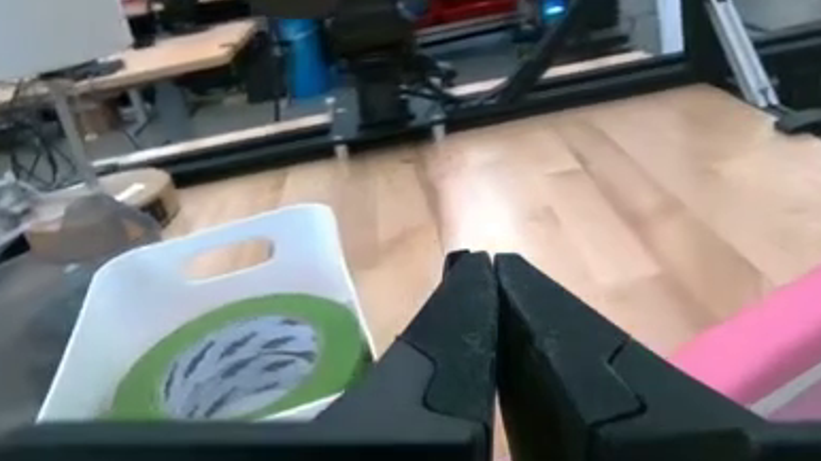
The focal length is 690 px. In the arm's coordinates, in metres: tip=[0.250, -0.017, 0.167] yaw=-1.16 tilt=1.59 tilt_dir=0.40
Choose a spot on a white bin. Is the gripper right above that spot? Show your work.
White bin: at (152, 302)
Where the gripper would land: below the image
Offset right in the image ≈ -0.198 m
Offset up in the image ≈ 0.261 m
Image right, in the arm's axes = (cos(yaw), sin(yaw)) = (cos(-1.16), sin(-1.16)) = (0.399, -0.917)
Image up, in the arm's axes = (-sin(yaw), cos(yaw)) = (0.917, 0.399)
Move = offset right × image right + offset up × image up = -0.198 × (0.399, -0.917) + 0.261 × (0.917, 0.399) = (0.160, 0.286) m
New position = tip + move = (0.250, -0.017) + (0.160, 0.286) = (0.410, 0.269) m
Distance to move = √(0.160² + 0.286²) = 0.328 m
Lined up (within 0.02 m)? 0.328 ≥ 0.02, so no
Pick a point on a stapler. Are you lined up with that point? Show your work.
Stapler: at (819, 321)
Where the gripper would land: below the image
Offset right in the image ≈ 0.121 m
Offset up in the image ≈ 0.132 m
Image right, in the arm's axes = (cos(yaw), sin(yaw)) = (cos(-1.16), sin(-1.16)) = (0.399, -0.917)
Image up, in the arm's axes = (-sin(yaw), cos(yaw)) = (0.917, 0.399)
Move = offset right × image right + offset up × image up = 0.121 × (0.399, -0.917) + 0.132 × (0.917, 0.399) = (0.169, -0.058) m
New position = tip + move = (0.250, -0.017) + (0.169, -0.058) = (0.419, -0.075) m
Distance to move = √(0.169² + (-0.058)²) = 0.179 m
Lined up (within 0.02 m)? 0.179 ≥ 0.02, so no
